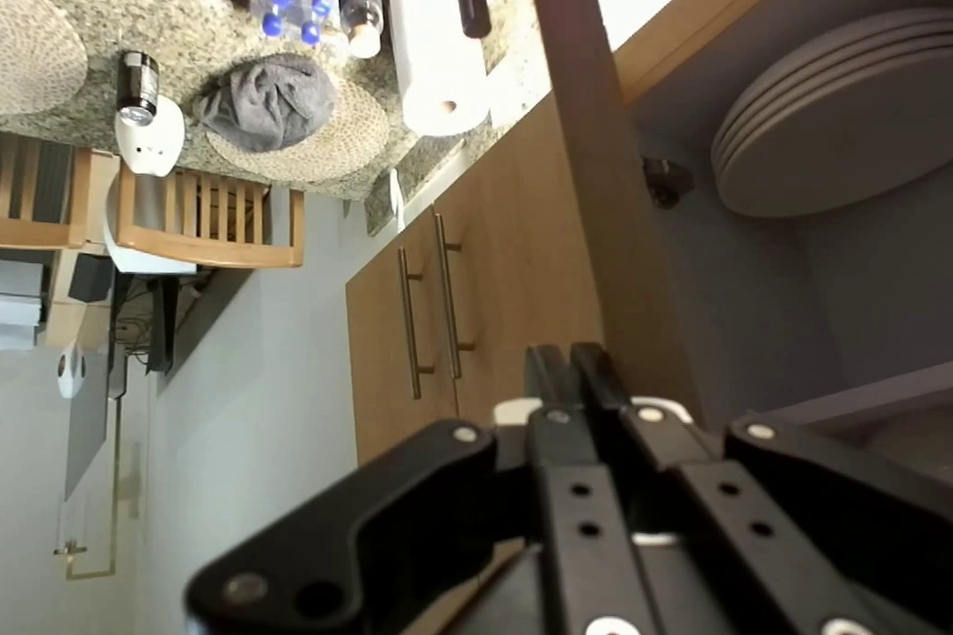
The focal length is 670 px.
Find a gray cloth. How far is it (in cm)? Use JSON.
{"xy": [272, 99], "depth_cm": 124.4}
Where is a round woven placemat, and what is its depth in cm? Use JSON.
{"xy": [361, 131], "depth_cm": 144.5}
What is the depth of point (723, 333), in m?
0.609
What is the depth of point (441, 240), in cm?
78.3
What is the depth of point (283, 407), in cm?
224.3
